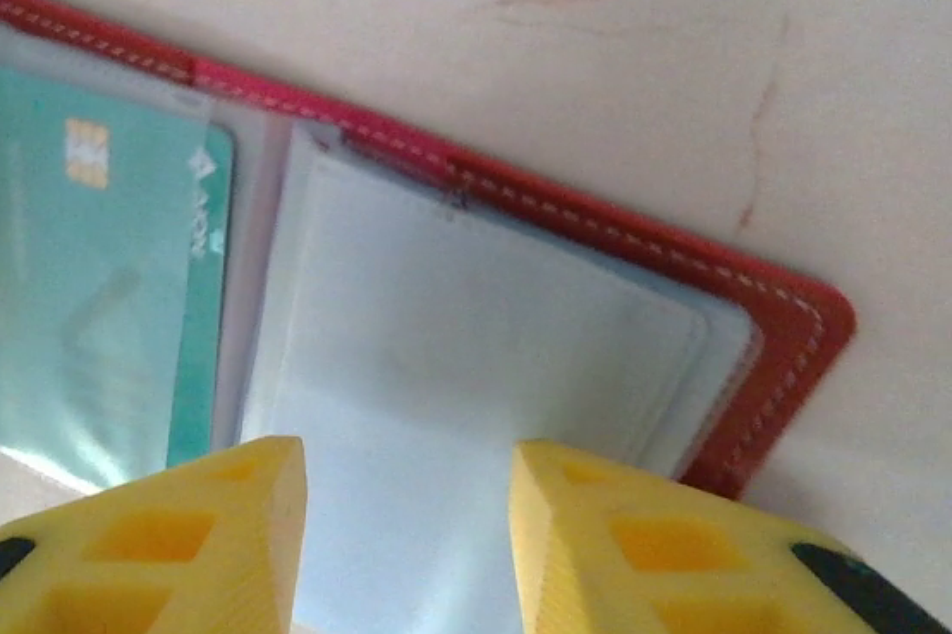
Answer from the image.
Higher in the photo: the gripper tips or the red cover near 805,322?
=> the red cover near 805,322
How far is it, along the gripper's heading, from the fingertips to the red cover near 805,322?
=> 0.9 cm
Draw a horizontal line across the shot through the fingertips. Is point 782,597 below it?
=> yes
